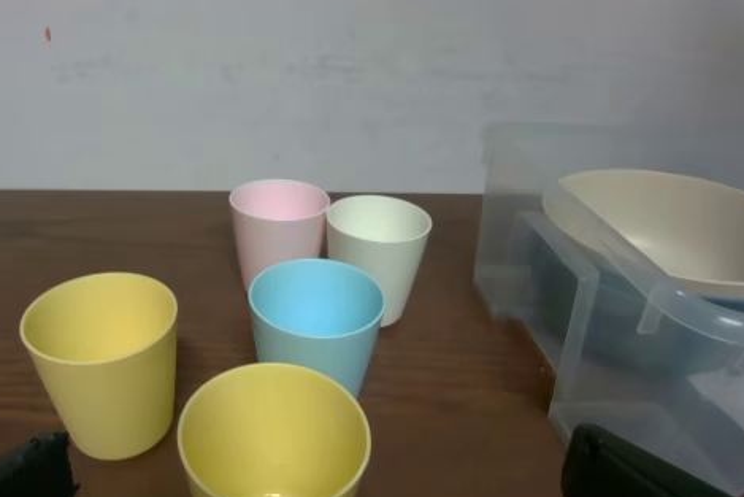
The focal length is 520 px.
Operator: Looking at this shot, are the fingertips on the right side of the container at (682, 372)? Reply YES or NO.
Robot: NO
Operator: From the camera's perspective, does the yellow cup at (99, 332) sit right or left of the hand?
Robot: Left
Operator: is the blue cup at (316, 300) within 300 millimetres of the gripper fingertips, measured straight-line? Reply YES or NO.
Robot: YES
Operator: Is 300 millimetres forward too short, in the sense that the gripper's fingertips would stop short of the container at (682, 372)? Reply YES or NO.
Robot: NO
